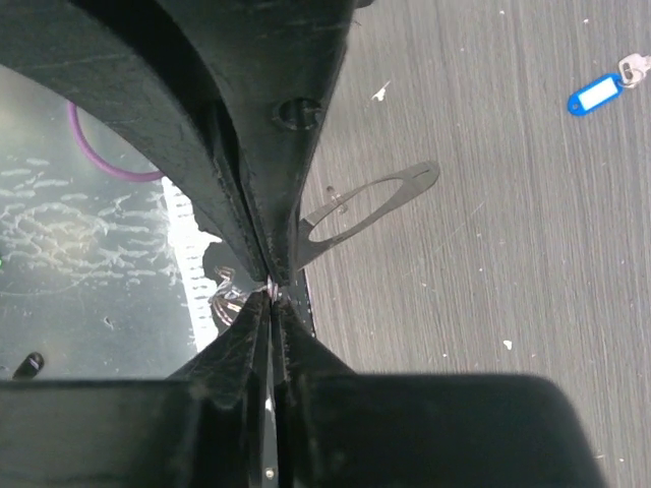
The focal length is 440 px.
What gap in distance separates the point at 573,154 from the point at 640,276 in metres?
0.137

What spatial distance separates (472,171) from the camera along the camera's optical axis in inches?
17.22

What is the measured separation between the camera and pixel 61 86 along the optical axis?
0.204 feet

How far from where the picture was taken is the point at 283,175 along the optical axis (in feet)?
0.301

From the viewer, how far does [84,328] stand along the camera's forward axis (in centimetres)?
45.9

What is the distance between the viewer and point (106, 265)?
44.8 centimetres

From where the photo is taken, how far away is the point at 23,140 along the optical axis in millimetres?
428

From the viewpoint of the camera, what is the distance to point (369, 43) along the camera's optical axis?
1.376 feet

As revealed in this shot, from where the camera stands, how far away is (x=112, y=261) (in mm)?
448

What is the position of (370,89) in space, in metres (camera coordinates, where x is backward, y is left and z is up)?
(-0.425, -0.042, 0.146)

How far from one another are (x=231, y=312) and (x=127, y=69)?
41.6cm

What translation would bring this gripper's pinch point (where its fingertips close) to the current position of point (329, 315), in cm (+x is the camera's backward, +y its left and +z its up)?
(-31.2, -2.1, -5.5)

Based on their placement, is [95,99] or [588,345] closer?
[95,99]

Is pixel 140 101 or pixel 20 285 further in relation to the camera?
pixel 20 285

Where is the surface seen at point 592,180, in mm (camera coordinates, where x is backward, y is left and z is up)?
(-439, -249, 59)

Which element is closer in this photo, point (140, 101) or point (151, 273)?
point (140, 101)

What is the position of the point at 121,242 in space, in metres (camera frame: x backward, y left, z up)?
(-0.445, 0.216, 0.002)

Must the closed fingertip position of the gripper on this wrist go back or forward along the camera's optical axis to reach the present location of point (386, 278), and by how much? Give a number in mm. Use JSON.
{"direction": "forward", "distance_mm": 305}

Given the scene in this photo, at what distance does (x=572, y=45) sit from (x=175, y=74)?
45.8 centimetres

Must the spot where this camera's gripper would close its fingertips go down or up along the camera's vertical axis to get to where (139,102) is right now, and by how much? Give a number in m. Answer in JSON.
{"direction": "up", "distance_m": 0.042}

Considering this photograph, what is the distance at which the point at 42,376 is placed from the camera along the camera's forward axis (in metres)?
0.467

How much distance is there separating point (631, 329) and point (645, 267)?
63 millimetres

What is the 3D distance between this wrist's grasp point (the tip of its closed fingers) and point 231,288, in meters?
0.316

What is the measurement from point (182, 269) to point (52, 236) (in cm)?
14.8

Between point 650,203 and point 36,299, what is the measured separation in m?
0.631
